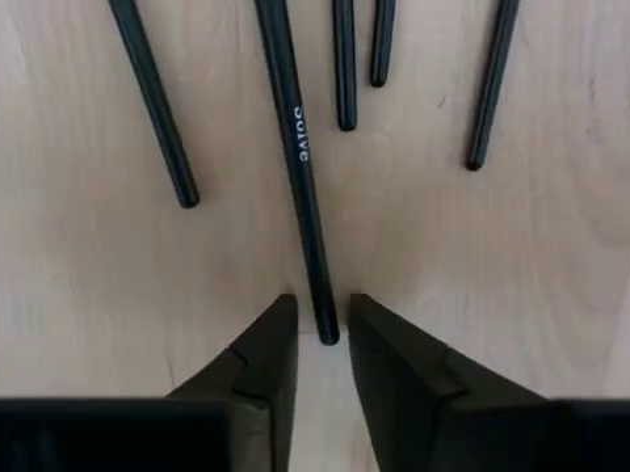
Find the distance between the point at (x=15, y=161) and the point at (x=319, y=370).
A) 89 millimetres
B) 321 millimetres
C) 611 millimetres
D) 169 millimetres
A

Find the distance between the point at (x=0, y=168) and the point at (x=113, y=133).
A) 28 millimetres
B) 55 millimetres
A

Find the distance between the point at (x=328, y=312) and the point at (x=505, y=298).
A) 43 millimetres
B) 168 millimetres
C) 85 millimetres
A

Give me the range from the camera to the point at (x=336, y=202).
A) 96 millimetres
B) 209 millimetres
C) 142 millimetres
A

